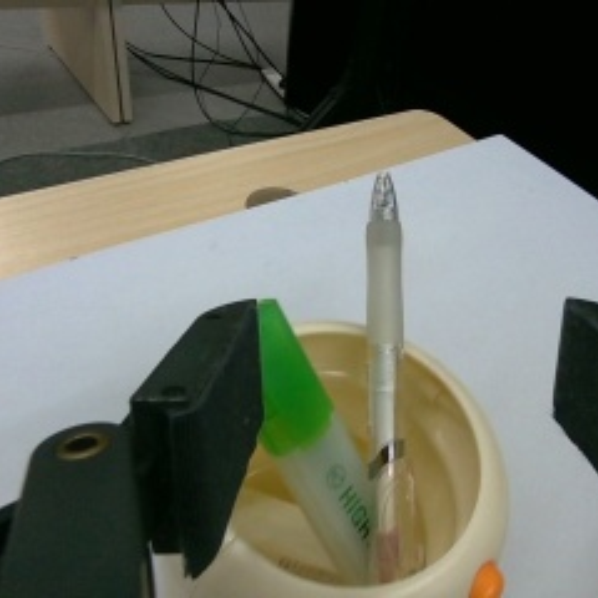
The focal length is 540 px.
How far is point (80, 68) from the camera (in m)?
1.66
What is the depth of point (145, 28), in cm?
200.4
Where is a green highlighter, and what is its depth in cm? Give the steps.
Position in the image: (305, 417)
Edges: (275, 462), (343, 424)
Size in pixels = √((343 − 275)² + (462 − 424)²) = 78 px
Actual size ≈ 2.4 cm
Depth = focal length × actual size ÷ size in pixels = 540 × 2.4 ÷ 78 = 16.6 cm
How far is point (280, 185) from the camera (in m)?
0.43
